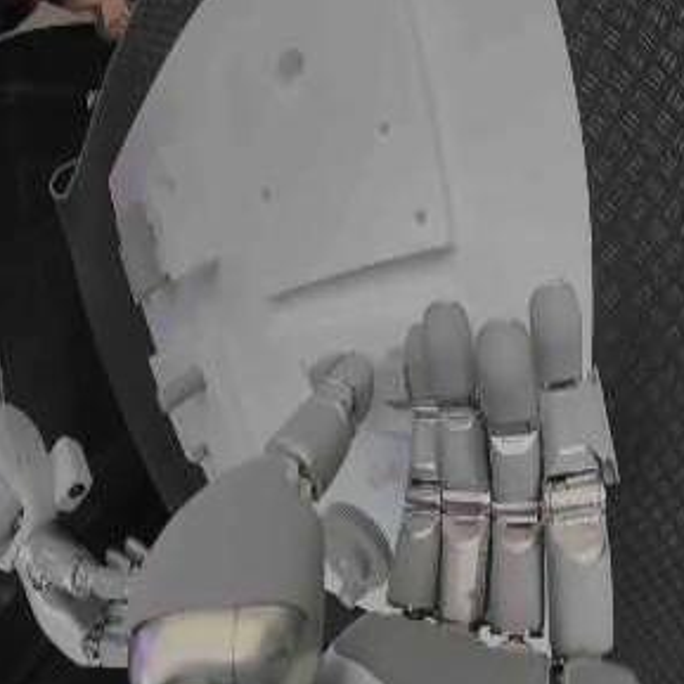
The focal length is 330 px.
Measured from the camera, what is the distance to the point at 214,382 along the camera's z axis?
234 mm

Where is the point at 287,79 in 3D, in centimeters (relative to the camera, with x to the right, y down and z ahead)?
(-2.8, -10.2, 13.9)

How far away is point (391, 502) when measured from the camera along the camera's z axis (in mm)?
174

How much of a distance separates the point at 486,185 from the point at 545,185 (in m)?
0.02

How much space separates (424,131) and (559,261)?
62mm

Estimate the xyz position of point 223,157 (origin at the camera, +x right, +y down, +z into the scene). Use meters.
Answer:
(-0.071, -0.090, 0.178)

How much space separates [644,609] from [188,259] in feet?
1.07

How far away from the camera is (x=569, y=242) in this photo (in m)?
0.09

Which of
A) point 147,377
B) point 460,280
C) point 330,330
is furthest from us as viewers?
point 147,377

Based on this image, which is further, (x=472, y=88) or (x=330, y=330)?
(x=330, y=330)

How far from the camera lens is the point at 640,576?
9.4 centimetres

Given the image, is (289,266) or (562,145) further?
(289,266)

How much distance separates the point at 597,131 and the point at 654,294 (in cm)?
5.0

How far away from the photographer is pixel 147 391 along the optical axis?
399mm

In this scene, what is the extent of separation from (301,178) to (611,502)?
0.612 feet

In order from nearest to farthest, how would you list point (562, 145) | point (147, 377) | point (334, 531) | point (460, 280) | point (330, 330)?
point (562, 145)
point (460, 280)
point (330, 330)
point (334, 531)
point (147, 377)

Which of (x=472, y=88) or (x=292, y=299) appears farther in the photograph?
(x=292, y=299)

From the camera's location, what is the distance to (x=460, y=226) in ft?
0.39

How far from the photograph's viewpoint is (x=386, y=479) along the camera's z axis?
6.36 inches

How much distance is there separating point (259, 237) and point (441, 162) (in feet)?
0.33

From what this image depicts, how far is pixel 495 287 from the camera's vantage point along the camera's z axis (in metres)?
0.12

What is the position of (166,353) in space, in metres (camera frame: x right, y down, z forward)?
(-0.167, 0.003, 0.282)

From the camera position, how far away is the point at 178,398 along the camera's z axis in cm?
22.4
